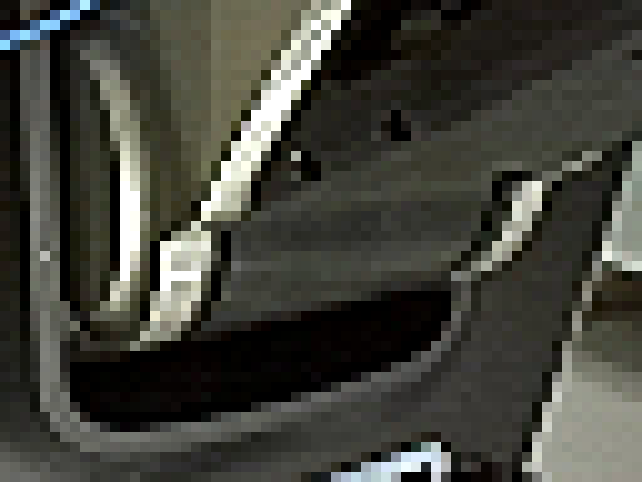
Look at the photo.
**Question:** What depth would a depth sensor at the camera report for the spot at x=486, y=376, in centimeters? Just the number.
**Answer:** 49.5

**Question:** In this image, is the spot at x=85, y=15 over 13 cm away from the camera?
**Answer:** yes

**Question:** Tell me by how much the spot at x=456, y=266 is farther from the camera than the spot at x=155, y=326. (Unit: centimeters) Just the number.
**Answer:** 7.8

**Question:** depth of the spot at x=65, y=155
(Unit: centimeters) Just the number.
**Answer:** 30.0

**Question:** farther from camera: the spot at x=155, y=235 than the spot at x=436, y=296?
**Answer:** no

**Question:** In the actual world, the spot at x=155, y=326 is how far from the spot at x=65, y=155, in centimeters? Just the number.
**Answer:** 6.5

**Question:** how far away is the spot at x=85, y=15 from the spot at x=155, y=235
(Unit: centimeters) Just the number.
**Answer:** 8.1

